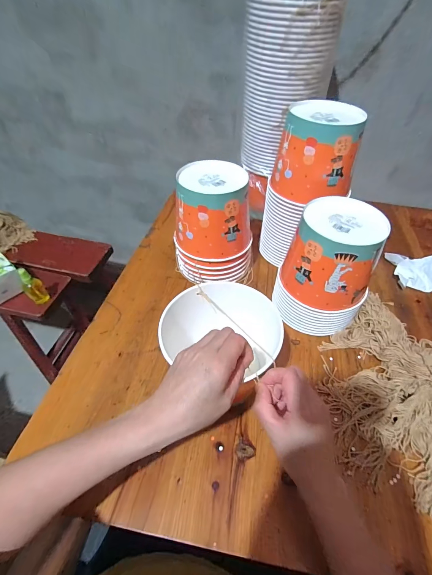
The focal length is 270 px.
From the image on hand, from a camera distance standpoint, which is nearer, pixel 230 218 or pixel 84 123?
pixel 230 218

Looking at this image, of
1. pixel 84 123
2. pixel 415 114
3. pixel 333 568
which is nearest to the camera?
pixel 333 568

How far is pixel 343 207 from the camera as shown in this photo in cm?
45.3

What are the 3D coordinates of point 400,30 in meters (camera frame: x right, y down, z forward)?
(0.400, -0.554, 0.571)

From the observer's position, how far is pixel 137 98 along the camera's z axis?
79.4 centimetres

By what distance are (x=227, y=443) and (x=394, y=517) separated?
0.756 ft

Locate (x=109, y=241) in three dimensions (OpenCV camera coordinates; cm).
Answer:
(-43.5, -19.2, 117.4)

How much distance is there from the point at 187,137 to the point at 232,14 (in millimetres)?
293

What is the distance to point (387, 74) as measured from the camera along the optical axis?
62.4 centimetres

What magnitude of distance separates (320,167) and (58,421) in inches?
22.81

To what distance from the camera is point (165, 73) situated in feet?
2.41

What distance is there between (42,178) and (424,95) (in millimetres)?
1232

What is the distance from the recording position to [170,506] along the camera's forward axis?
0.35 m

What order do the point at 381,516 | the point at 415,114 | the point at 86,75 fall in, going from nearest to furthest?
the point at 381,516 → the point at 415,114 → the point at 86,75

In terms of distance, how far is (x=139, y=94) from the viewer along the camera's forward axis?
0.79 m

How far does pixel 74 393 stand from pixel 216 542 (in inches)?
11.55

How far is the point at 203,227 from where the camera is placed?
0.50 meters

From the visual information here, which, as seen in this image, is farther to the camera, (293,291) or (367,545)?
(293,291)

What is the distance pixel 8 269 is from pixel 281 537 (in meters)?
0.91

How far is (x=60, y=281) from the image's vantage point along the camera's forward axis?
894 mm

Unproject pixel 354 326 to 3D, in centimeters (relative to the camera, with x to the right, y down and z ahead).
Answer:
(26.6, 7.5, 50.7)

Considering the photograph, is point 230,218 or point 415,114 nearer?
point 230,218

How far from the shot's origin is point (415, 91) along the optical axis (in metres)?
0.63
